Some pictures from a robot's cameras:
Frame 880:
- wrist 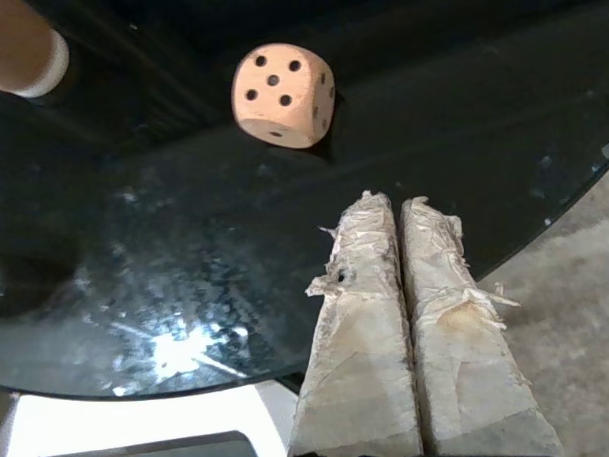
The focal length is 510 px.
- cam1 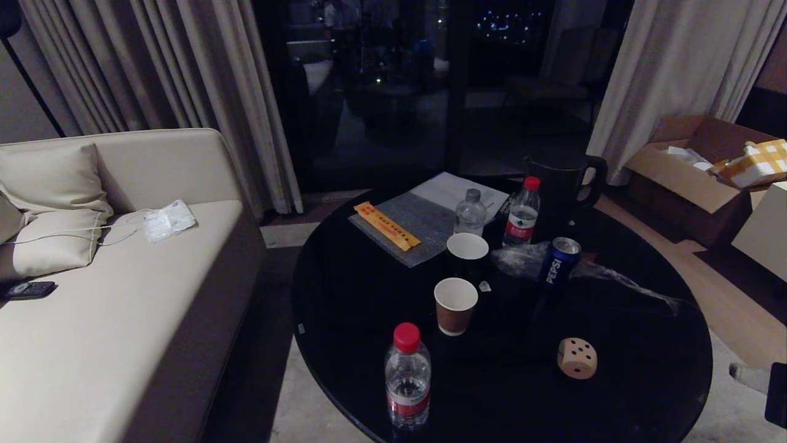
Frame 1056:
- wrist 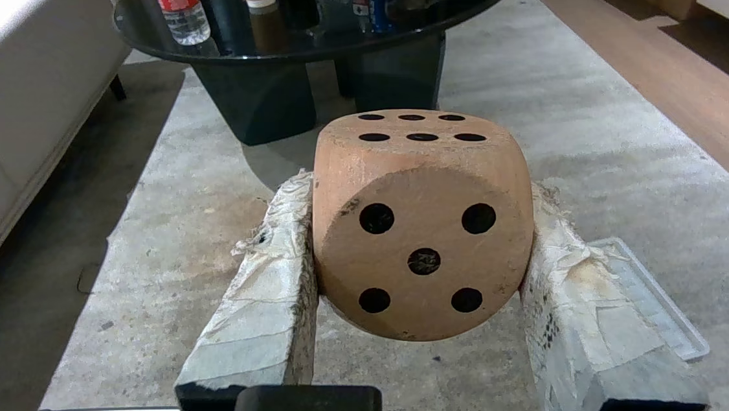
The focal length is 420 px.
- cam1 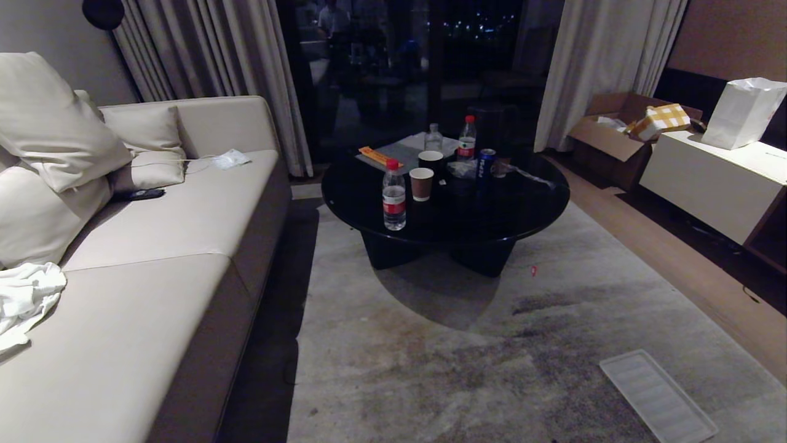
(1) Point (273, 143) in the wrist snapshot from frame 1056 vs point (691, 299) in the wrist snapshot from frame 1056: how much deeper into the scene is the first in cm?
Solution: My estimate is 52.8 centimetres.
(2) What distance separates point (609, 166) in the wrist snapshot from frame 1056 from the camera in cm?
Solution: About 106.3 centimetres.
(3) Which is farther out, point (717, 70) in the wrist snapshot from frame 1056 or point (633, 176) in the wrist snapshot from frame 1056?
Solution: Point (717, 70) in the wrist snapshot from frame 1056 is the farther one.
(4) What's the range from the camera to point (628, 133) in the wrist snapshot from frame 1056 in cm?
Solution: Estimated at 114.9 centimetres.
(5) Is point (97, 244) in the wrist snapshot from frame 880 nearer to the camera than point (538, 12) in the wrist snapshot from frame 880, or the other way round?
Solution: Pretty sure it's point (538, 12) in the wrist snapshot from frame 880.
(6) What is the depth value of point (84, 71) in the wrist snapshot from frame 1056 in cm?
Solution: Roughly 125.1 centimetres from the viewpoint.
